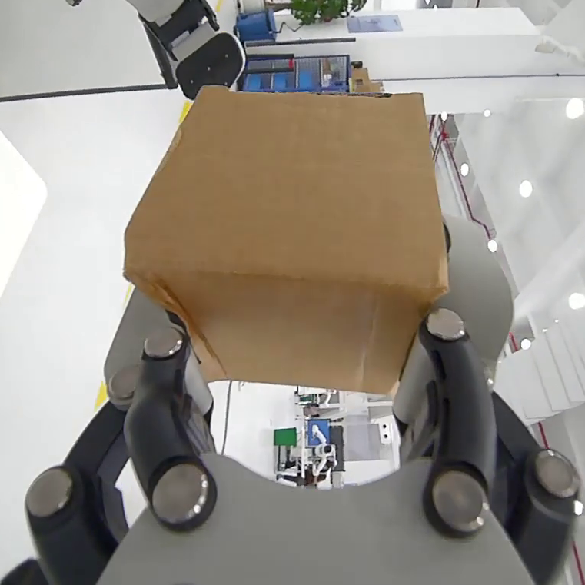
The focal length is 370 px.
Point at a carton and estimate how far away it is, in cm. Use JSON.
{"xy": [290, 222], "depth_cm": 9.2}
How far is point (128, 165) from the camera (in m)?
2.38
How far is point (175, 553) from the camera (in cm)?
5.3
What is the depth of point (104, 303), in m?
2.06
